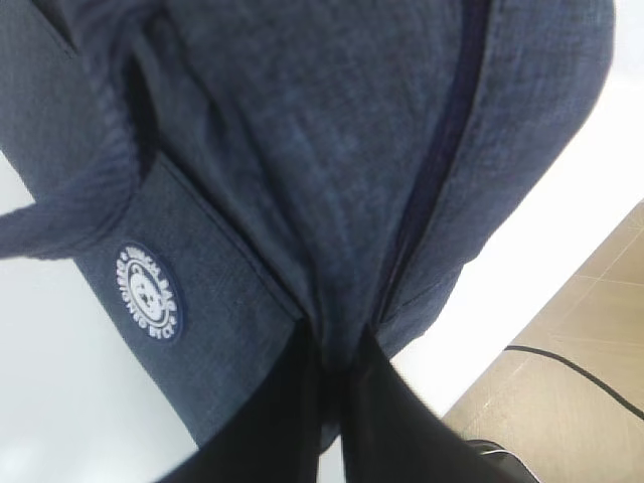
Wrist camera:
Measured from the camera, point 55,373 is 22.4 cm away.
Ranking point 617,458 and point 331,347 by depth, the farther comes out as point 617,458.
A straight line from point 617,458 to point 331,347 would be 108.4 cm long.
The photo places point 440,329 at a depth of 26.2 cm.
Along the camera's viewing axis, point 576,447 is 92.9 cm out.
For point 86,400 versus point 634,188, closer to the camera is point 86,400.
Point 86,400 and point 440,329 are 17.3 cm apart.
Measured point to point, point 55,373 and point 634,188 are 34.8 cm apart.
